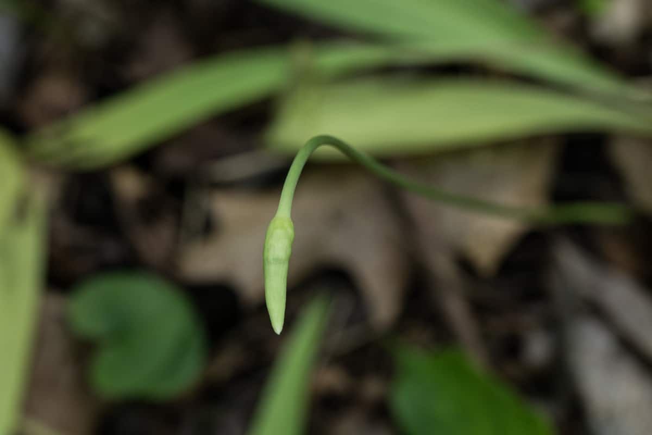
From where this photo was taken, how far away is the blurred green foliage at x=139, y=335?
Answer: I'd estimate 39.1 cm.
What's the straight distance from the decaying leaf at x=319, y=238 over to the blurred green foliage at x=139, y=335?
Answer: roughly 8.5 cm
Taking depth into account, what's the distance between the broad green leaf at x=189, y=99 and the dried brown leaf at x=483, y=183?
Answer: Around 12.8 cm.
